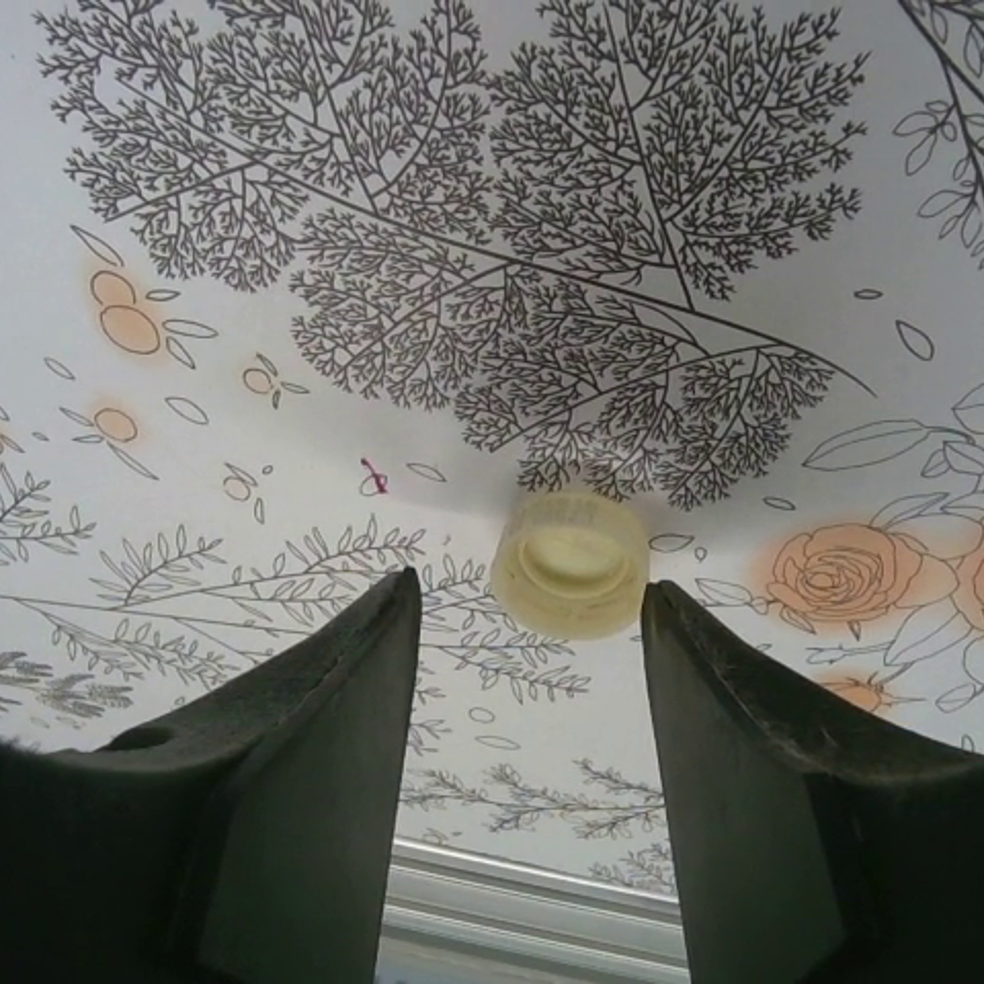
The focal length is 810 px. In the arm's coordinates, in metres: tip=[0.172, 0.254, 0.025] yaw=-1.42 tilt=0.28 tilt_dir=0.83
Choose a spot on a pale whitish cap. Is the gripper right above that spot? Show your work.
Pale whitish cap: at (570, 562)
Spot straight below the gripper: (538, 559)
Gap right in the picture ≈ 0.006 m
Gap up in the picture ≈ 0.000 m
Picture right, in the arm's axes = (cos(yaw), sin(yaw)) = (cos(-1.42), sin(-1.42)) = (0.150, -0.989)
Picture up, in the arm's axes = (-sin(yaw), cos(yaw)) = (0.989, 0.150)
Move = gap right × picture right + gap up × picture up = 0.006 × (0.150, -0.989) + 0.000 × (0.989, 0.150) = (0.001, -0.006) m
New position = tip + move = (0.172, 0.254) + (0.001, -0.006) = (0.173, 0.248) m
Length of the move = √(0.001² + (-0.006)²) = 0.006 m
Lined up (within 0.02 m)? 0.006 < 0.02, so yes
